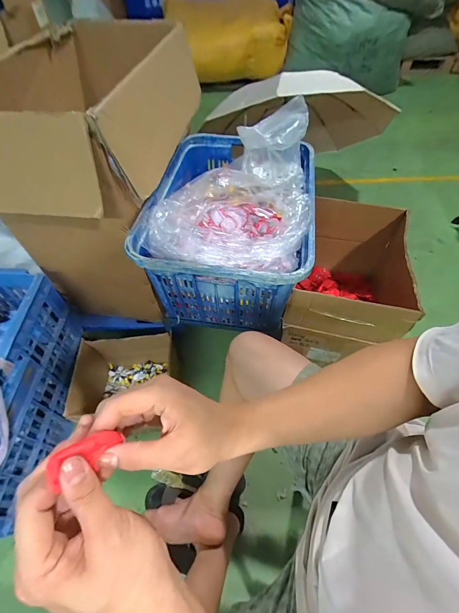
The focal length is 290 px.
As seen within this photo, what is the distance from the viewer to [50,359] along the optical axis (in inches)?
35.89

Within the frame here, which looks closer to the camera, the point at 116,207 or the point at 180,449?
the point at 180,449

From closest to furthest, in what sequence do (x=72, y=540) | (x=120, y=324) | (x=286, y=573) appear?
1. (x=72, y=540)
2. (x=286, y=573)
3. (x=120, y=324)

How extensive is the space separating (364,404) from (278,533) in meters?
0.76

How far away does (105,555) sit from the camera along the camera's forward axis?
18.2cm

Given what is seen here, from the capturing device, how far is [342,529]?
0.27m

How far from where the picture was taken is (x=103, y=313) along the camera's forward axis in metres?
1.04

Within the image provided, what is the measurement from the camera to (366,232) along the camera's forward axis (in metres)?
1.10

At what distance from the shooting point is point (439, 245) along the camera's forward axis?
1492 mm

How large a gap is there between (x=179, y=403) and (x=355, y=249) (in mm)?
1158

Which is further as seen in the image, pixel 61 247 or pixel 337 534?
pixel 61 247

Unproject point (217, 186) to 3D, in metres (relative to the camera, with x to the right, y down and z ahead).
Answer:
(-0.028, -0.281, 0.677)

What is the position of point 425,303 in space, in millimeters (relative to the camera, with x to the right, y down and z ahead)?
(873, -14, 1285)

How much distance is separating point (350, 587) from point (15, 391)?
32.23 inches

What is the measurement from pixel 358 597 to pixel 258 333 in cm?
44.6

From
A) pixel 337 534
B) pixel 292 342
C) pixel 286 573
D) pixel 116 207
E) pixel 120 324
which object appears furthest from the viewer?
pixel 120 324

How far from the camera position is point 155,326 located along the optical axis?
3.532 feet

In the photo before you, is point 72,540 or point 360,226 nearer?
point 72,540

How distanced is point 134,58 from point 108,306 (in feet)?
2.92

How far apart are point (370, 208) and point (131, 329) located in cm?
97.8

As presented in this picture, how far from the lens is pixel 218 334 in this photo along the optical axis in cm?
108.3

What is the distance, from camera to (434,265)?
1.36 meters

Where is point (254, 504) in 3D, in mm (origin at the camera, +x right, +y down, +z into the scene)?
(76, 588, 855)
